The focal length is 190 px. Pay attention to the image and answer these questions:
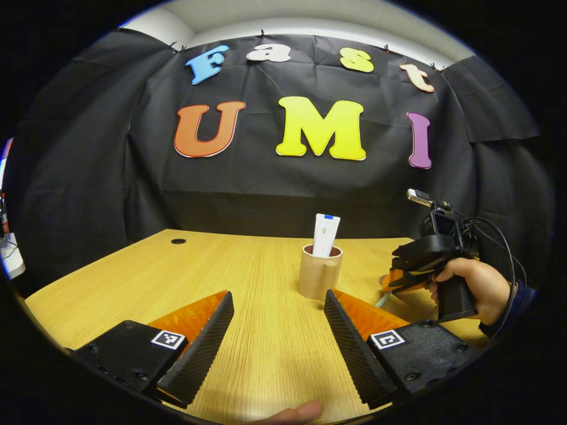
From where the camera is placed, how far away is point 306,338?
20.0 centimetres

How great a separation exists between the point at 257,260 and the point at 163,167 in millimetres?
568

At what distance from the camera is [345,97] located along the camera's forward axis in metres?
0.626

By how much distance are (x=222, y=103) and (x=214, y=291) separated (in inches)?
30.60

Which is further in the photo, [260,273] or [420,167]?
[420,167]

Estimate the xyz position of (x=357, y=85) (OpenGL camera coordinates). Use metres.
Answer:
(0.332, 0.653, -0.620)

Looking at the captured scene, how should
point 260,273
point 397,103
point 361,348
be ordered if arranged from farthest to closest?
point 397,103 → point 260,273 → point 361,348

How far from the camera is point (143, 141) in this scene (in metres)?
0.583

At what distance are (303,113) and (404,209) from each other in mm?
617

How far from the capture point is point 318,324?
233 mm

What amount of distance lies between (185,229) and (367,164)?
0.776m

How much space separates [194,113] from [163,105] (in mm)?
186

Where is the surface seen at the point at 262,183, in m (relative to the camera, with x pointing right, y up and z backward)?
(-0.075, 0.119, -0.664)

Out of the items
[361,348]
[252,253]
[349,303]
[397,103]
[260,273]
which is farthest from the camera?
[397,103]

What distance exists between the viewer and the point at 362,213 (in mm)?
696

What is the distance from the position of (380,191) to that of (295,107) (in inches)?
19.70

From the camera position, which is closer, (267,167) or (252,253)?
(252,253)

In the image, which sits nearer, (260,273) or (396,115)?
(260,273)

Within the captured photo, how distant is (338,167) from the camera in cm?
65.8

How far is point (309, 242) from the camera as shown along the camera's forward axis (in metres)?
0.664

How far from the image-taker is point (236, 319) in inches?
9.20

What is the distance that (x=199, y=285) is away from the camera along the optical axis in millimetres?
317

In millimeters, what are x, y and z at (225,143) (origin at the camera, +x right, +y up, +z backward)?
(-218, 299, -652)
